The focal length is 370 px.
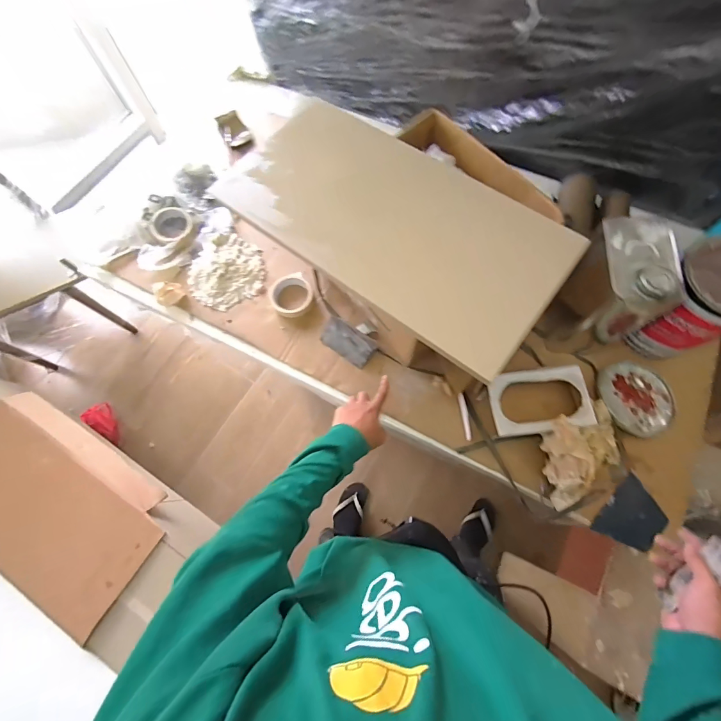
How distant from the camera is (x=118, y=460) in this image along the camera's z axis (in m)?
1.08

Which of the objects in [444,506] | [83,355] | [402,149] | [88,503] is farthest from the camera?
[83,355]

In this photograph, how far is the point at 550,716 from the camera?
246 millimetres

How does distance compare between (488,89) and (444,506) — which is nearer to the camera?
(488,89)

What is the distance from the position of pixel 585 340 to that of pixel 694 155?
40.6cm

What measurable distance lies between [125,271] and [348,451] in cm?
76.8

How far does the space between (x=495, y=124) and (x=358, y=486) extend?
4.044 feet

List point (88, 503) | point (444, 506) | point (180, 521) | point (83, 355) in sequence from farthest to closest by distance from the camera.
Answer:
1. point (83, 355)
2. point (444, 506)
3. point (180, 521)
4. point (88, 503)

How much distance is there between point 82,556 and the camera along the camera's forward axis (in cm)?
87.6

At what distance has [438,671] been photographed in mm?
244

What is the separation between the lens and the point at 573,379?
72.0cm

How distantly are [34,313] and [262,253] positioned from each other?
58.18 inches

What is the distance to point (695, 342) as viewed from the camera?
670 mm

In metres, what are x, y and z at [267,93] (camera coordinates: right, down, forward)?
(-0.264, -0.761, 1.047)

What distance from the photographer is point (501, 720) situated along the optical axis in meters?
0.23

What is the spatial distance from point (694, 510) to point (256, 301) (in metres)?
1.09

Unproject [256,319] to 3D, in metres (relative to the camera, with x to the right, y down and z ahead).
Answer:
(-0.235, -0.093, 0.829)

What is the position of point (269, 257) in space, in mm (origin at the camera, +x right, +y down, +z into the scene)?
(-218, -247, 877)

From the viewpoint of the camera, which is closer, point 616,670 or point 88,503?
point 616,670

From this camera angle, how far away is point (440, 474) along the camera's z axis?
1.46 meters

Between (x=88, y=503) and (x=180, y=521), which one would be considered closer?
(x=88, y=503)

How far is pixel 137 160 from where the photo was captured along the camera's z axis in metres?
1.96

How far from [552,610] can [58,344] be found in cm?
202.5
